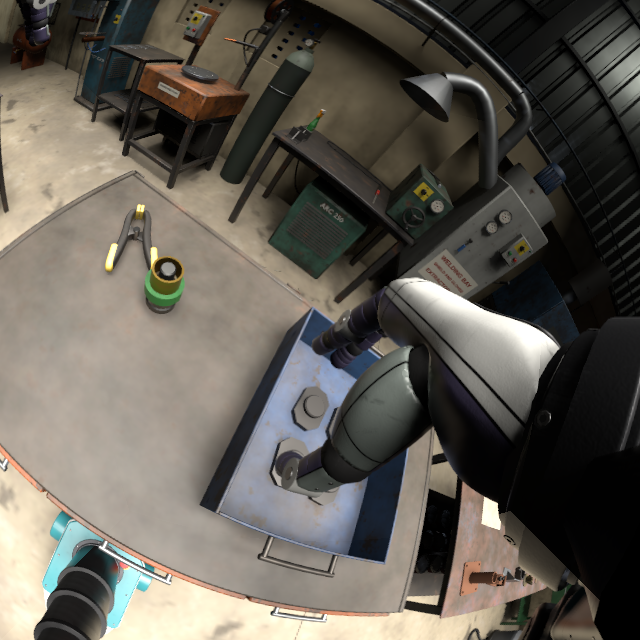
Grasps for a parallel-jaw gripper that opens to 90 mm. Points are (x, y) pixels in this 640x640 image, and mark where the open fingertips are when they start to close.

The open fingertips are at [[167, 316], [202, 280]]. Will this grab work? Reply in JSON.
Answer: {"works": false, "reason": "slips"}

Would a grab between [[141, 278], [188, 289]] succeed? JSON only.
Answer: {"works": true}

